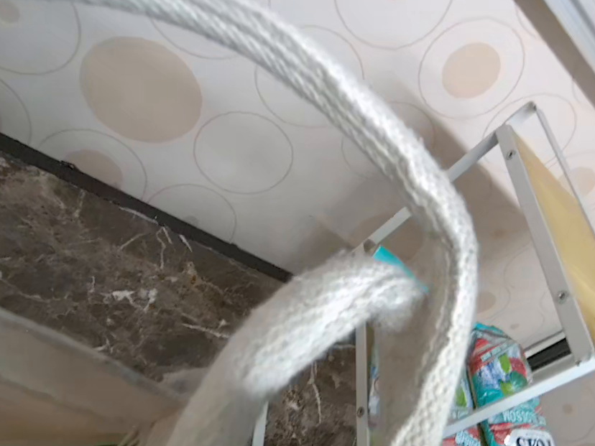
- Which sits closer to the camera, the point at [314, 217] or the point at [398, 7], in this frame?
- The point at [398, 7].
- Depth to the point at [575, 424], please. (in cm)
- ~75.4 cm.
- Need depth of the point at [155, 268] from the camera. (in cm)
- ~51.0 cm.
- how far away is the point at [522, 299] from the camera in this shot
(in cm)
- ~73.6 cm.
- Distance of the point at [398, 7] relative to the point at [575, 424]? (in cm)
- ~71.5 cm.
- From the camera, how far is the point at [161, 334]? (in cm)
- ~47.4 cm.
